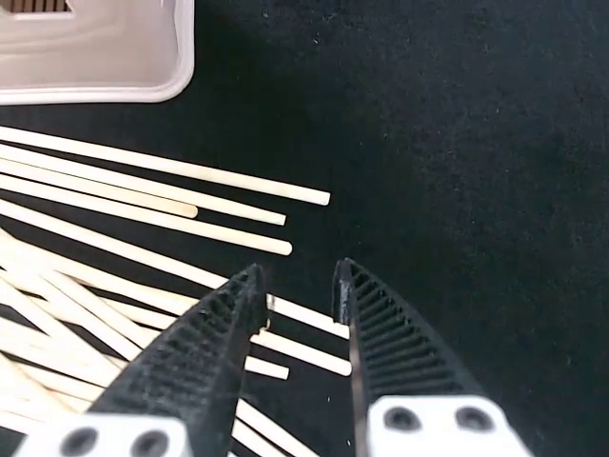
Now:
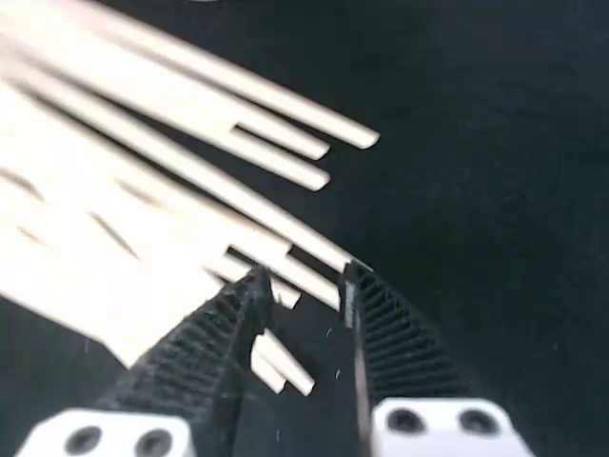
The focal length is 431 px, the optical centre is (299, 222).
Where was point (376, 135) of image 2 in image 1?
[328, 194]
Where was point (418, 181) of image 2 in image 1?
[380, 229]
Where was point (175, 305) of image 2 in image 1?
hidden
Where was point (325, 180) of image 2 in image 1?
[291, 247]
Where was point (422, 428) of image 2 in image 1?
on the gripper
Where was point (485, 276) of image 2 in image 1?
[474, 307]
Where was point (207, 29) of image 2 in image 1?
[156, 143]
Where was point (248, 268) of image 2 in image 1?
hidden
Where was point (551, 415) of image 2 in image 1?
[588, 439]
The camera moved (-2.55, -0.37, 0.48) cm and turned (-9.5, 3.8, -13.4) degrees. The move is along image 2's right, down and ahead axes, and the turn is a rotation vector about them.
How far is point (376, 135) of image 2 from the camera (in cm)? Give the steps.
In image 1: (328, 194)
Lens distortion: small
Without the rotation = (328, 194) rotated by (9.5, -3.8, 13.4) degrees = (314, 126)
Parallax in x = 314 − 376 = -62 px
Pixels from centre = 314 − 299 = 15 px
Depth = (focal length × move right − pixels from centre × move ahead) ÷ parallax = (431 × (-2.55) − 15 × 0.48) ÷ (-62) = (-1099.05 − 7.2) ÷ (-62) = -1106.25 ÷ (-62) = 17.8 cm
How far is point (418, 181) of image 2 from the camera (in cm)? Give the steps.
In image 1: (380, 229)
Lens distortion: small
Without the rotation = (380, 229) rotated by (9.5, -3.8, 13.4) degrees = (356, 173)
Parallax in x = 356 − 418 = -62 px
Pixels from centre = 356 − 299 = 57 px
Depth = (focal length × move right − pixels from centre × move ahead) ÷ parallax = (431 × (-2.55) − 57 × 0.48) ÷ (-62) = (-1099.05 − 27.36) ÷ (-62) = -1126.41 ÷ (-62) = 18.2 cm
